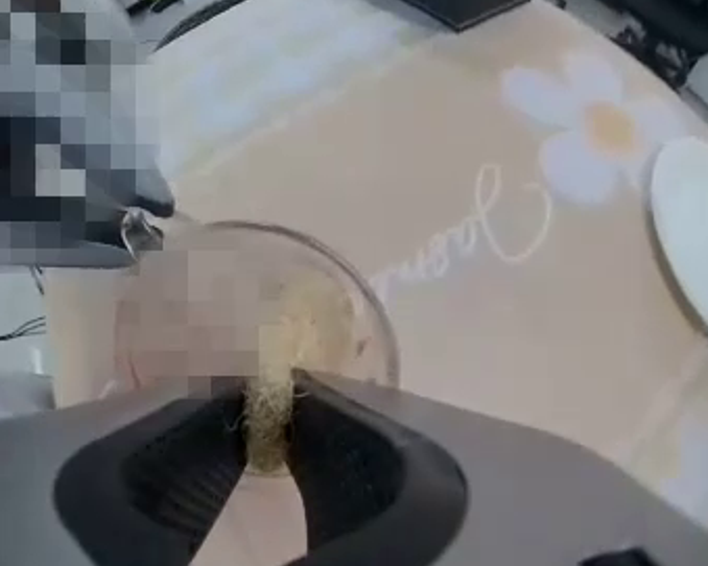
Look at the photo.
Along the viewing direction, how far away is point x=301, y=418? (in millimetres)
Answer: 103mm
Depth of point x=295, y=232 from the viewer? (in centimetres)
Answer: 20.3cm
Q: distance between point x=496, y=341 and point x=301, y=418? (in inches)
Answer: 4.8in
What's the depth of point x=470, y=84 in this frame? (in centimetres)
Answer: 22.6cm
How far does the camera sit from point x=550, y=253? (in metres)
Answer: 0.188m
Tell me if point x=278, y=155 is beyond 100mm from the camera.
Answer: yes
